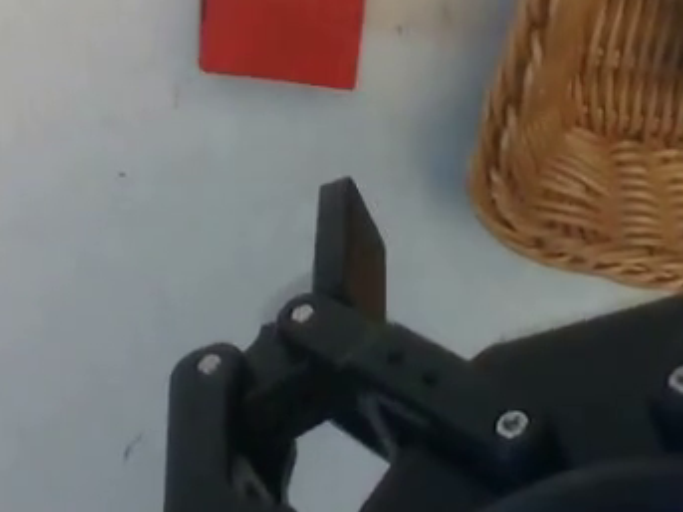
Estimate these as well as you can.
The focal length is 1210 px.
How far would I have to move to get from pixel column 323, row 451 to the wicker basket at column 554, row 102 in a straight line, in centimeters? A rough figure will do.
20
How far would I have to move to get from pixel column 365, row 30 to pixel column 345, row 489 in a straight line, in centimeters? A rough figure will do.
22
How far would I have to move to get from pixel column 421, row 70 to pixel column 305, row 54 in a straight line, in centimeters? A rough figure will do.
7
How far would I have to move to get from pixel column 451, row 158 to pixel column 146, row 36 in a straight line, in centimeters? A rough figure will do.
12
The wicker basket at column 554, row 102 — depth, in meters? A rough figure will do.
0.40
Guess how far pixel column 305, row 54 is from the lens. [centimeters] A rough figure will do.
37
